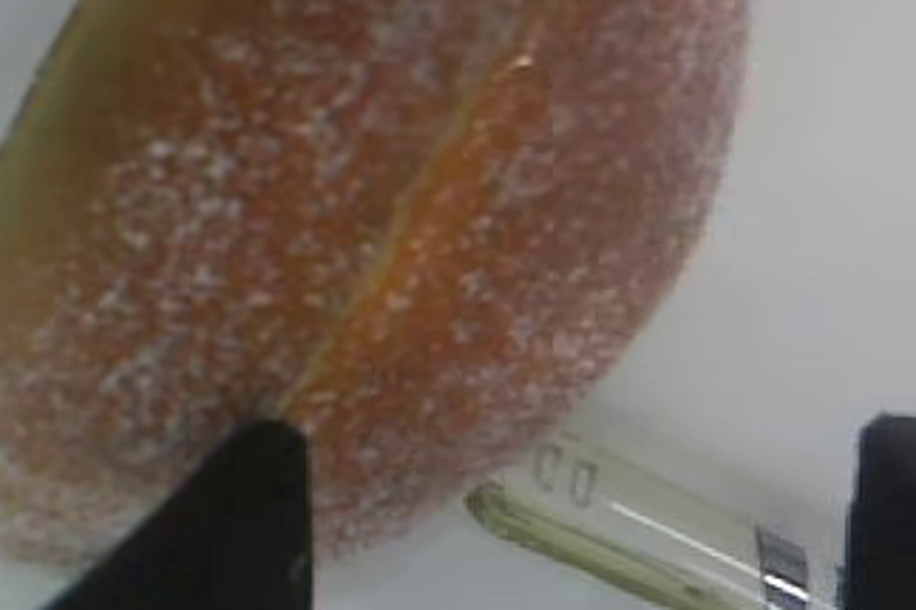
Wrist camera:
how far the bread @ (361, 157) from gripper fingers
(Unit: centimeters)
3.7 centimeters.

